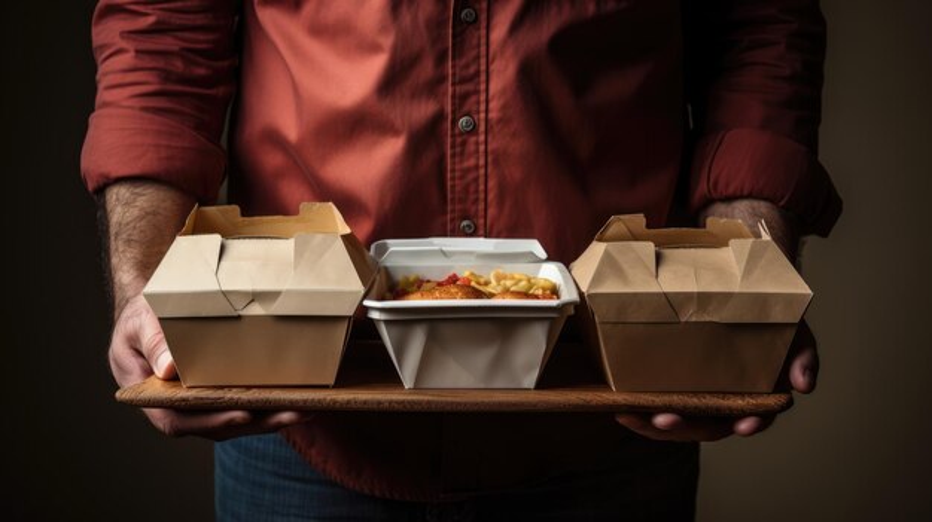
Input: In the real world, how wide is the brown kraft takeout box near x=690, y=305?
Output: Around 14.3 centimeters.
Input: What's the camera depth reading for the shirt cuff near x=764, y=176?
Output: Around 115.8 centimeters.
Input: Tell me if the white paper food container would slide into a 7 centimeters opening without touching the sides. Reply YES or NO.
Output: NO.
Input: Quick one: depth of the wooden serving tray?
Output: Around 92.2 centimeters.
